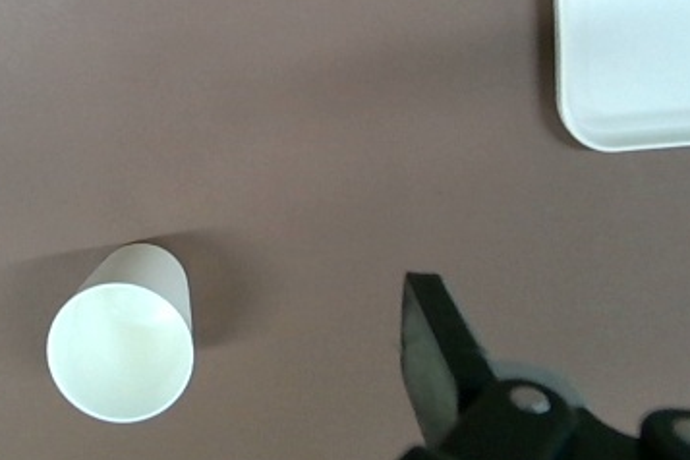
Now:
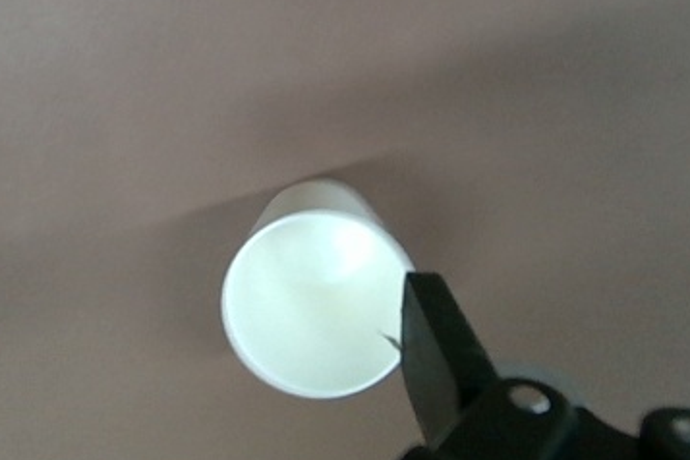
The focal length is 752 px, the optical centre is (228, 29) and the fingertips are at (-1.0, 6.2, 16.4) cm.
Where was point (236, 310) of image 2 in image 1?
[59, 344]
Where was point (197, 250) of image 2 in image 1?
[38, 289]
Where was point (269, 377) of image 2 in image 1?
[73, 402]
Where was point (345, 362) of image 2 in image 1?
[138, 394]
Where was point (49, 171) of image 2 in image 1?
out of view
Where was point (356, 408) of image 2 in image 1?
[137, 434]
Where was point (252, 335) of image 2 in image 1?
[66, 366]
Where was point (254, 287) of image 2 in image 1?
[80, 325]
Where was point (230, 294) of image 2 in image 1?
[57, 331]
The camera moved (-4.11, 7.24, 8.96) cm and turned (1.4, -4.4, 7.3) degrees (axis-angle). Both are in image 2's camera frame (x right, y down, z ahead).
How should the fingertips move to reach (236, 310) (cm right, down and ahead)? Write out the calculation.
In image 1: (59, 344)
Lens distortion: small
Corrected for the turn = (59, 344) rotated by (-1.4, 4.4, -7.3) degrees = (159, 377)
Parallax in x = 159 - 236 = -77 px
Pixels from centre = 159 - 228 = -69 px
Depth = (focal length · move right - pixels from centre · move ahead) / parallax = (752 · (-4.11) - (-69) · 8.96) / (-77) = (-3090.72 - (-618.24)) / (-77) = -2472.48 / (-77) = 32.1 cm
Right of the camera = (x - centre x) · depth / focal length = (236 - 228) · 32.1 / 752 = 0.3 cm
Down from the camera = (y - centre y) · depth / focal length = (310 - 29) · 32.1 / 752 = 12.0 cm
From the fingertips = (right, down, depth) - fingertips = (0.3, 12.0, 32.1) - (-1.0, 6.2, 16.4) = (1.3, 5.8, 15.7) cm
If I closed now, would that point be between the fingertips? no
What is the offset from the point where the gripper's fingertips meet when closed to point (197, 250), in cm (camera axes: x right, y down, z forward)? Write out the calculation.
In image 1: (38, 289)
Lens distortion: small
Corrected for the turn = (38, 289) rotated by (-1.4, 4.4, -7.3) degrees = (132, 324)
Parallax in y = 324 - 250 = 74 px
Pixels from centre = 324 - 29 = 295 px
Depth = (focal length · move down - pixels from centre · move ahead) / parallax = (752 · 7.24 - 295 · 8.96) / 74 = (5444.48 - 2643.2) / 74 = 2801.28 / 74 = 37.9 cm
Right of the camera = (x - centre x) · depth / focal length = (197 - 228) · 37.9 / 752 = -1.6 cm
Down from the camera = (y - centre y) · depth / focal length = (250 - 29) · 37.9 / 752 = 11.1 cm
From the fingertips = (right, down, depth) - fingertips = (-1.6, 11.1, 37.9) - (-1.0, 6.2, 16.4) = (-0.6, 4.9, 21.5) cm
If I closed now, would that point be between the fingertips? no
